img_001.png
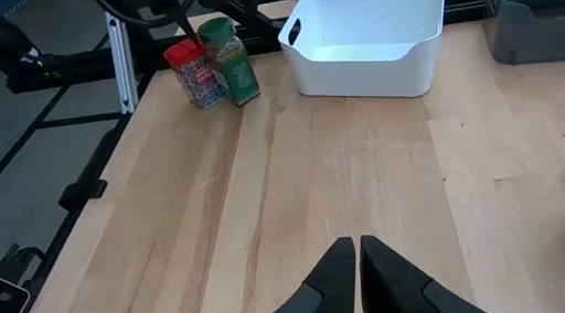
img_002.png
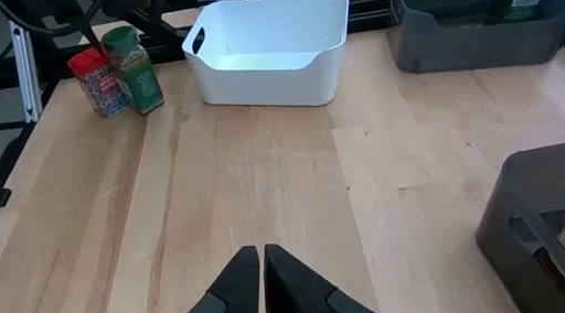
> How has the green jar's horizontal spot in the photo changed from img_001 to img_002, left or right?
left
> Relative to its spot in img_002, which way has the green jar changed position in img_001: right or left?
right
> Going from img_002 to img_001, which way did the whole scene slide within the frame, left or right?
right
